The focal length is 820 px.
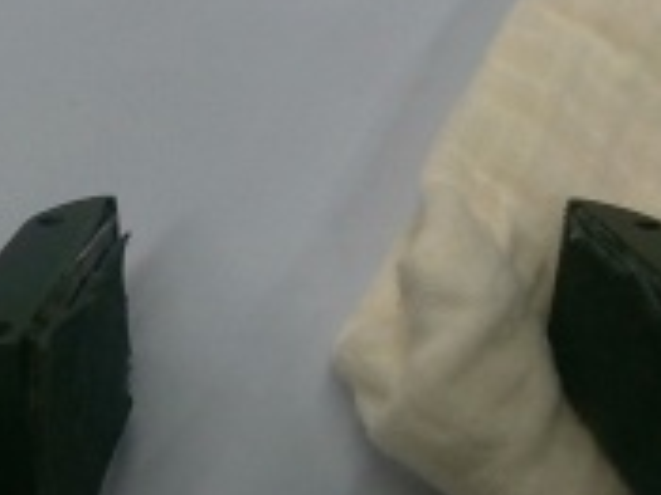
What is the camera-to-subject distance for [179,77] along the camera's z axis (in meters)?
0.127

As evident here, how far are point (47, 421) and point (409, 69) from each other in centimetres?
8.6

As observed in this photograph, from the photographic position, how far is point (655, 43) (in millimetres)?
120

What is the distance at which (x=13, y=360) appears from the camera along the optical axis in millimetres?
64

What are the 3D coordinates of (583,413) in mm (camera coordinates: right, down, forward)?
(28, 18, 91)

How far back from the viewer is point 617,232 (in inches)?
3.55

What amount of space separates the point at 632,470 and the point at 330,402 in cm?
3.9

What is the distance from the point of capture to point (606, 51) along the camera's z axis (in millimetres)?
118

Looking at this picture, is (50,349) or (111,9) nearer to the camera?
(50,349)

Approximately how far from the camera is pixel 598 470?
0.089 m

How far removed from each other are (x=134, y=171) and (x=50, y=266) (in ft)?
0.141

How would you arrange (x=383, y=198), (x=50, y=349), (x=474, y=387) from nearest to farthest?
(x=50, y=349)
(x=474, y=387)
(x=383, y=198)

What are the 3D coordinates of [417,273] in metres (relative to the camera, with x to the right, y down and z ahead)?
(0.010, 0.003, 0.095)

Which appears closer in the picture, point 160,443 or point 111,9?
point 160,443

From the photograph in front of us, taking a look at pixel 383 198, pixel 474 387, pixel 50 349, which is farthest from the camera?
pixel 383 198

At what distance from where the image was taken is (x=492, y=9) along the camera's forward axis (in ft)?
0.459

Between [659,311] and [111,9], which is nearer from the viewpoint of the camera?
[659,311]

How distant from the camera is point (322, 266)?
11.6 cm

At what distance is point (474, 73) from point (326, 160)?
29 millimetres

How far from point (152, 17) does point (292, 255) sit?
47mm

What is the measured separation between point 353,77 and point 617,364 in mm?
65

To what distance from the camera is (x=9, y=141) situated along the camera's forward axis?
4.68 inches

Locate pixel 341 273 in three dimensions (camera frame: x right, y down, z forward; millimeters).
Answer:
(1, 4, 115)
